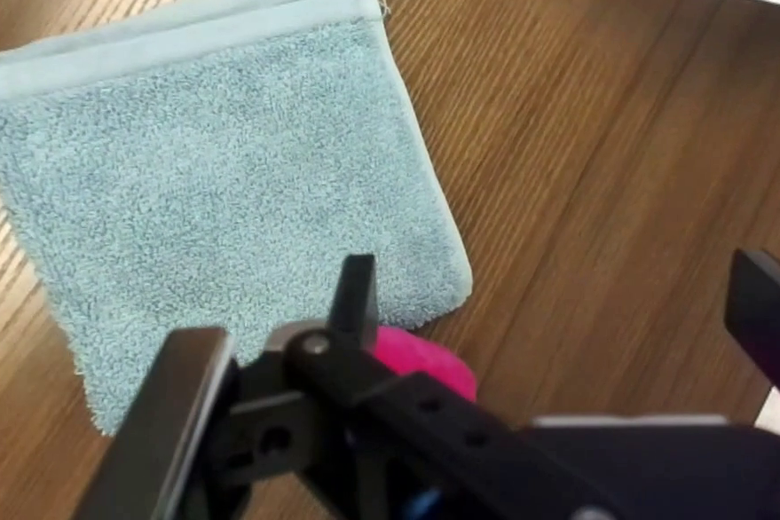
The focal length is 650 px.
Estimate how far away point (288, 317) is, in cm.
27.8
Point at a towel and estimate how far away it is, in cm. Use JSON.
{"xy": [196, 135], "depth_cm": 27.2}
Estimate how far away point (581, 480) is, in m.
0.074
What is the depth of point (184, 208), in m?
0.268
